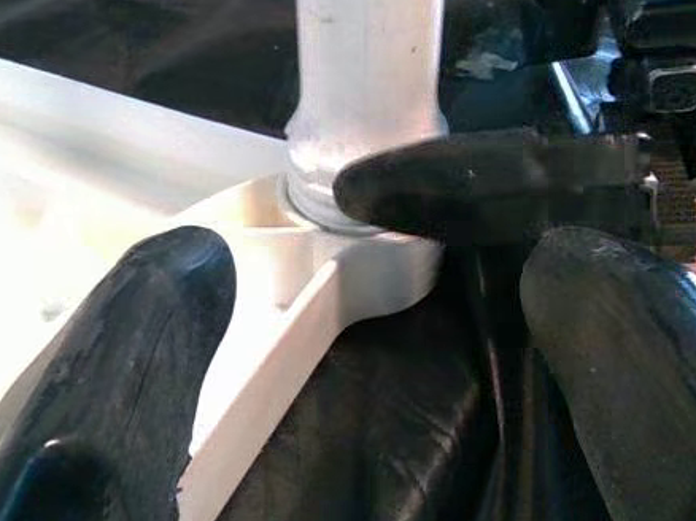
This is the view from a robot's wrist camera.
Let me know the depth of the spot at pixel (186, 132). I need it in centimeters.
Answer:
About 21.9 cm
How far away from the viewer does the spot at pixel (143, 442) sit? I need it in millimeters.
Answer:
About 67 mm
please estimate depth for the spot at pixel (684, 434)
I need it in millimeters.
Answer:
About 65 mm
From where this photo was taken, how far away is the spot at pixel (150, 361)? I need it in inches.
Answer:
About 2.7 in
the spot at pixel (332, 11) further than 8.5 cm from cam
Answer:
Yes
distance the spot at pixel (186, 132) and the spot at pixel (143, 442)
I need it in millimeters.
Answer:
About 169 mm
